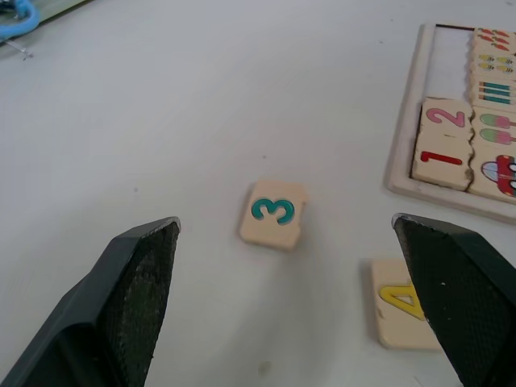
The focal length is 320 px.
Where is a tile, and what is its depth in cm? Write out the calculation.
Location: (272, 213)
Opposite edges: (246, 207), (300, 218)
Size in pixels = √((300 - 246)² + (218 - 207)²) = 55 px
Actual size ≈ 2.7 cm
Distance = focal length · actual size / size in pixels = 320 · 2.7 / 55 = 15.7 cm
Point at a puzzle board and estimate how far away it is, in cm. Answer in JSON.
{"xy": [454, 152], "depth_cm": 16.6}
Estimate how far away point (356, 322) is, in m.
0.12
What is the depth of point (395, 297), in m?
0.12
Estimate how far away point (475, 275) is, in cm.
6.5
